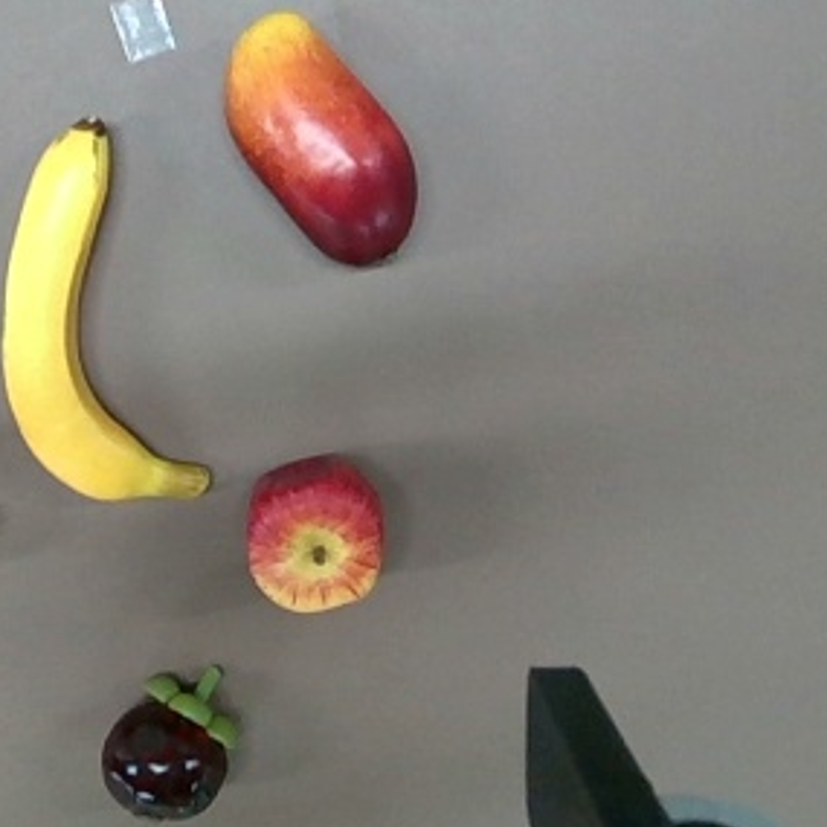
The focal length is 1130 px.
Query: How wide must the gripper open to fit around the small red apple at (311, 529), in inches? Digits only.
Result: 2.4
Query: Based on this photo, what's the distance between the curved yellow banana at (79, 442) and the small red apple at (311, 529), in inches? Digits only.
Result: 4.6
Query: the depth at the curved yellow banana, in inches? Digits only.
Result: 21.0
